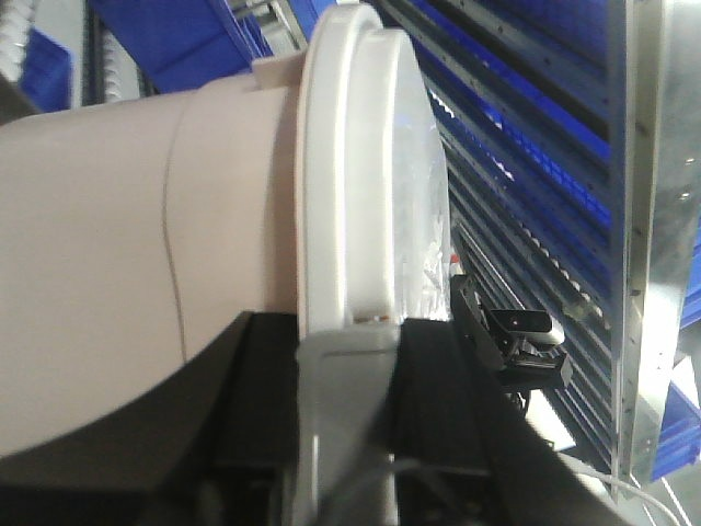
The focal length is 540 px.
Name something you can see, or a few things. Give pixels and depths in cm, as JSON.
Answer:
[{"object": "beige tub wall", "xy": [122, 252], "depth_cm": 13.6}]

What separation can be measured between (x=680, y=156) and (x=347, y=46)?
484mm

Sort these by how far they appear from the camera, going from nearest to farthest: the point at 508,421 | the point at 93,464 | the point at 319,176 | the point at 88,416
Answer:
the point at 93,464 → the point at 508,421 → the point at 319,176 → the point at 88,416

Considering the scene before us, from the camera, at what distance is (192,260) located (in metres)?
0.13

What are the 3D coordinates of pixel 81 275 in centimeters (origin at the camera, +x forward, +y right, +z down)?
(13.8, -6.5, 0.9)

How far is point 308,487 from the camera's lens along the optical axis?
0.319 feet

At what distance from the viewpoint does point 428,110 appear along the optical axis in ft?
0.60

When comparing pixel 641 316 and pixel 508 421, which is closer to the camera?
pixel 508 421

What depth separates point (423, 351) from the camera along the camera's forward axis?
3.93 inches

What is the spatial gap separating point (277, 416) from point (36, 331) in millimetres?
89

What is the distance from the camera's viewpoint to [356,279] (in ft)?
0.36

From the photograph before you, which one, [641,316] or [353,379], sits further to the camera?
[641,316]

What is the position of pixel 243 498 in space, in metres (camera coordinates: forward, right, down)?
(0.074, -0.013, 0.035)

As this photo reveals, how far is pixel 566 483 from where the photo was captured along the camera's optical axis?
0.07 metres

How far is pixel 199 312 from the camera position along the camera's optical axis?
0.13m

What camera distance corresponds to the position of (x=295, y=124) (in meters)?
0.13

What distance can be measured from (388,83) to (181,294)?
0.07 metres

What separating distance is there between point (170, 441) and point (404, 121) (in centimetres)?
10.0
